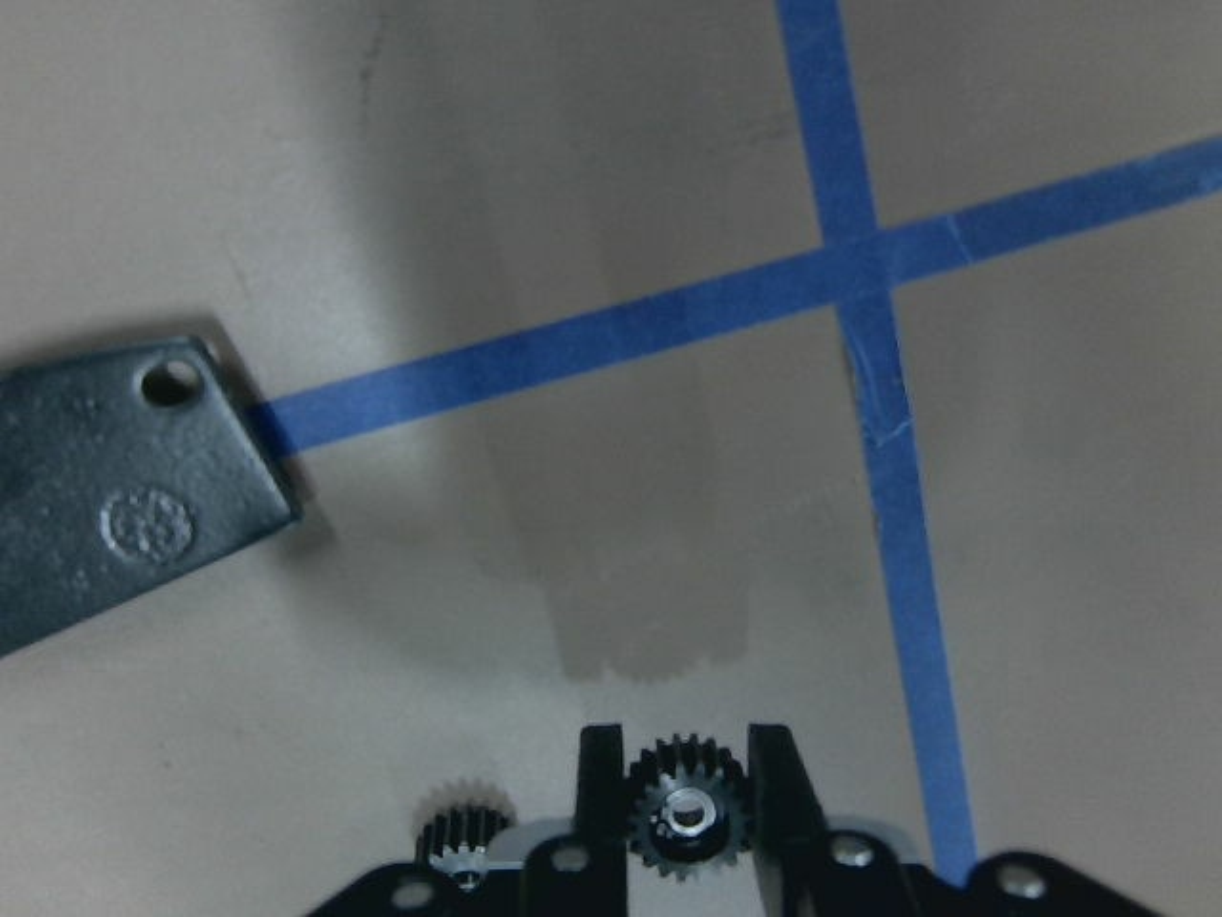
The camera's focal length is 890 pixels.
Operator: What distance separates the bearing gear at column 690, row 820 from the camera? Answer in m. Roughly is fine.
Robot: 0.14
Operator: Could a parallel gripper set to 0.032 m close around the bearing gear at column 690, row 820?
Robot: Yes.
